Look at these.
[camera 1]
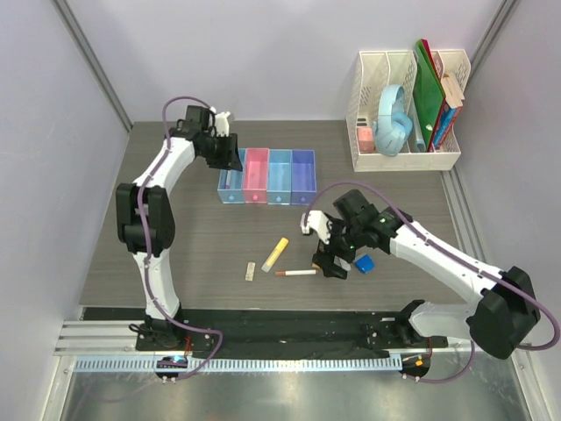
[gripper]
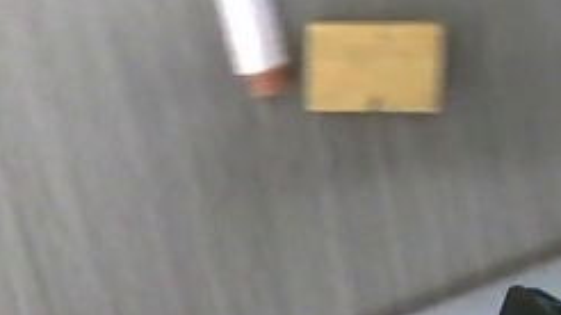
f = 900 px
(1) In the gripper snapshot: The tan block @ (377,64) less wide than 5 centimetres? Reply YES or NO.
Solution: YES
